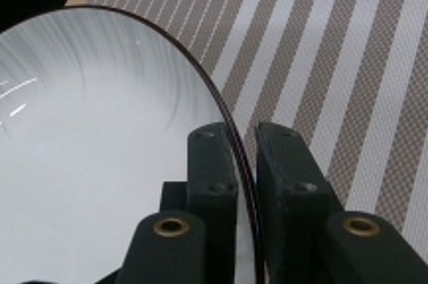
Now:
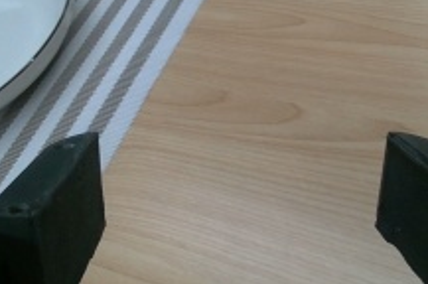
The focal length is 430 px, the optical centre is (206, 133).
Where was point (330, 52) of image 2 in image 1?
out of view
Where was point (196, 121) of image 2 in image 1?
out of view
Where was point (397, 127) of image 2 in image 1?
out of view
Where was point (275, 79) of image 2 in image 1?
out of view
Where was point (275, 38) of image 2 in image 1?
out of view
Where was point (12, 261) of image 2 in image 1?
on the gripper
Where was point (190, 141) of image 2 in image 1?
out of view
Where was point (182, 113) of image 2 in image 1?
out of view
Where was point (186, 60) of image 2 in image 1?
out of view
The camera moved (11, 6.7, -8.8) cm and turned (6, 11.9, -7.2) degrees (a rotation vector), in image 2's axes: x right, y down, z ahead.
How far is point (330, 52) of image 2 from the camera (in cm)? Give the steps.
In image 1: out of view, so can't triangulate
Depth ≈ 23.2 cm
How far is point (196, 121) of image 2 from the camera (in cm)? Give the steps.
In image 1: out of view, so can't triangulate
Depth ≈ 23.0 cm
